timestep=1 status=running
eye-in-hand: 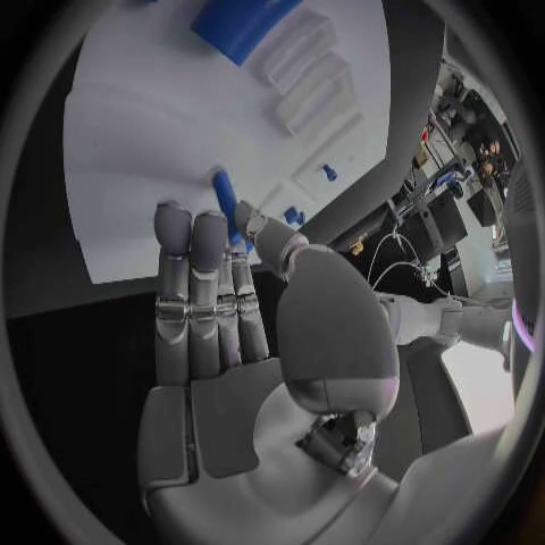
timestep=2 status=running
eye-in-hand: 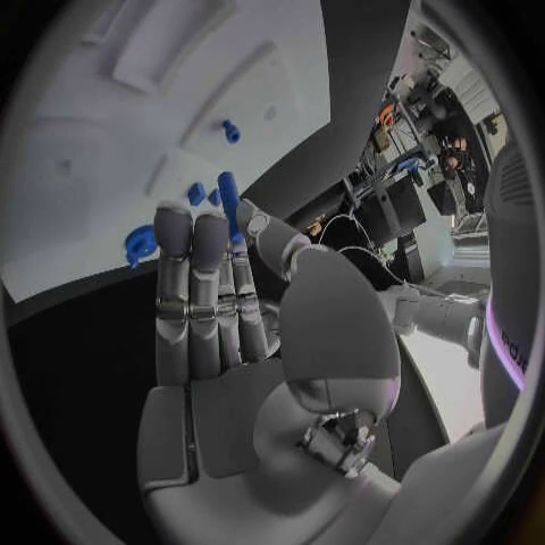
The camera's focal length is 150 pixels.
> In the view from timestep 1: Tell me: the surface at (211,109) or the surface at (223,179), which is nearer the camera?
the surface at (211,109)
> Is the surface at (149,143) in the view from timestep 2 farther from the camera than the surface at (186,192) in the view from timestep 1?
no
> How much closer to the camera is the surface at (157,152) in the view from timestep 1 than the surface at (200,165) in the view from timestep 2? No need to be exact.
7 cm
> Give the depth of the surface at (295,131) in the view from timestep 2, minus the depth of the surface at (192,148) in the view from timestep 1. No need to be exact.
8 cm
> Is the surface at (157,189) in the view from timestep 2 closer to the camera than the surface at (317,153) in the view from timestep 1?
yes
